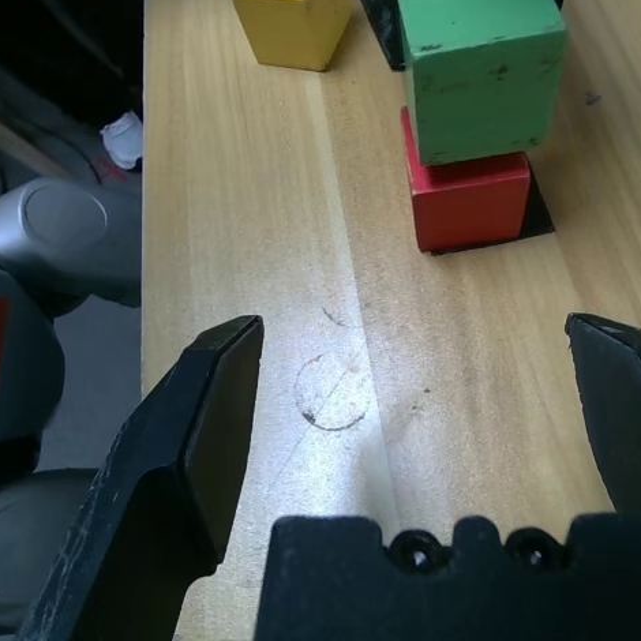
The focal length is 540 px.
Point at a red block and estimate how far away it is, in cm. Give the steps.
Position in the image: (468, 203)
Opposite edges: (409, 181), (526, 165)
Span in pixels = sqrt((526 - 409)^2 + (181 - 165)^2) = 118 px
True span ≈ 3.9 cm
Distance = focal length * true span / span in pixels = 540 * 3.9 / 118 = 17.8 cm
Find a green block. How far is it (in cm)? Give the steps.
Position in the image: (483, 47)
Opposite edges: (406, 76), (561, 63)
Span in pixels = sqrt((561 - 406)^2 + (76 - 63)^2) = 156 px
True span ≈ 4.1 cm
Distance = focal length * true span / span in pixels = 540 * 4.1 / 156 = 14.2 cm
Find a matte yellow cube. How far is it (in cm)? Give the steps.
Position in the image: (292, 23)
Opposite edges: (243, 28), (344, 28)
Span in pixels = 344 - 243 = 101 px
True span ≈ 5.0 cm
Distance = focal length * true span / span in pixels = 540 * 5.0 / 101 = 26.7 cm
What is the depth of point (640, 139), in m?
0.221
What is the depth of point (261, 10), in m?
0.245
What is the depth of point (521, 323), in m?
0.198
